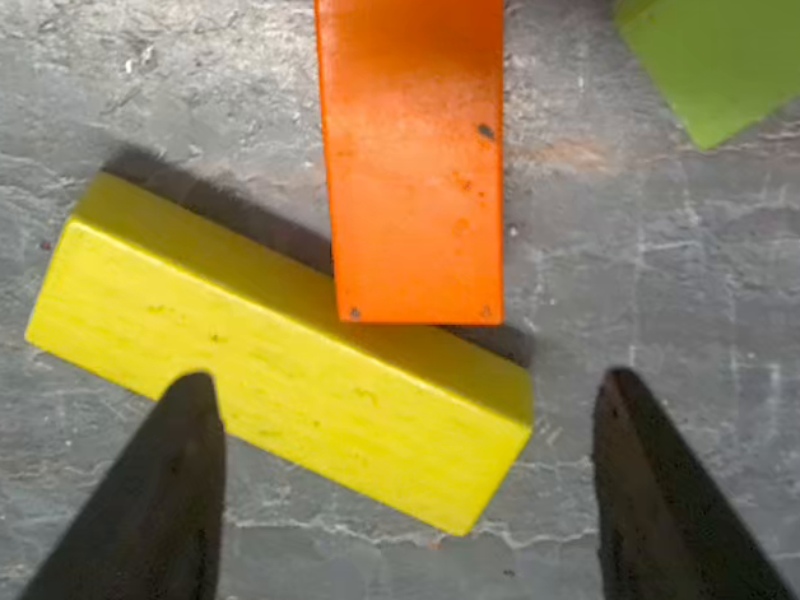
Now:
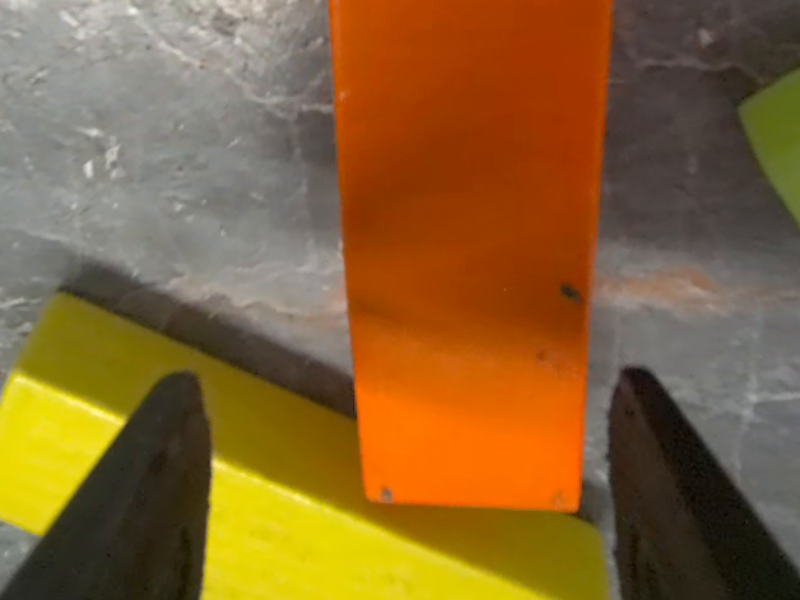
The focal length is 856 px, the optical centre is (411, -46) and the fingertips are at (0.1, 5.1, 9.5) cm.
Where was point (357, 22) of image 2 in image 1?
out of view
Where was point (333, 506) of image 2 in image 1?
[313, 327]
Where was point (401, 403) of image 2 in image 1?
[364, 233]
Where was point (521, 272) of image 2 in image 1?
[449, 117]
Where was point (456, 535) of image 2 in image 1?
[408, 350]
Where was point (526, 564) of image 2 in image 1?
[462, 376]
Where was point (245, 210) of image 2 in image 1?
[247, 98]
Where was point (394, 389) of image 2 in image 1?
[358, 221]
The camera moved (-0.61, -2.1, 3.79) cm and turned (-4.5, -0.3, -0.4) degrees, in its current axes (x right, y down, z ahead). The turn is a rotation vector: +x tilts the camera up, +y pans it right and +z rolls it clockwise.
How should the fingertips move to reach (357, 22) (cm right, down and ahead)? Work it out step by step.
Same point in image 1: out of view, so can't triangulate
Estimated depth ≈ 8.8 cm
Right of the camera = (x − centre x) × depth / focal length = (357 − 411) × 8.8 / 856 = -0.6 cm
Down from the camera = (y − centre y) × depth / focal length = (22 − (-46)) × 8.8 / 856 = 0.7 cm
Offset = (right, down, depth) − fingertips = (-0.6, 0.7, 8.8) − (0.1, 5.1, 9.5) = (-0.7, -4.4, -0.7) cm
Would the fingertips close on that exact spot? no
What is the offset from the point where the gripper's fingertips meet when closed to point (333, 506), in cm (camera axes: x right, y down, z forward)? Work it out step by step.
Same point in image 1: (313, 327)
Lens distortion: small
Without the rotation = (313, 327) rotated by (4.5, 0.3, 0.4) degrees = (318, 249)
Shift in y = 249 − 506 = -257 px
Pixels from centre = 249 − (-46) = 295 px
Depth = (focal length × move down − pixels from centre × move ahead) / shift = (856 × (-2.1) − 295 × 3.79) / (-257) = (-1797.6 − 1118.05) / (-257) = -2915.65 / (-257) = 11.3 cm
Right of the camera ≈ -1.0 cm
Down from the camera ≈ 6.8 cm
Offset = (right, down, depth) − fingertips = (-1.0, 6.8, 11.3) − (0.1, 5.1, 9.5) = (-1.1, 1.7, 1.8) cm
Would the fingertips close on that exact spot? no
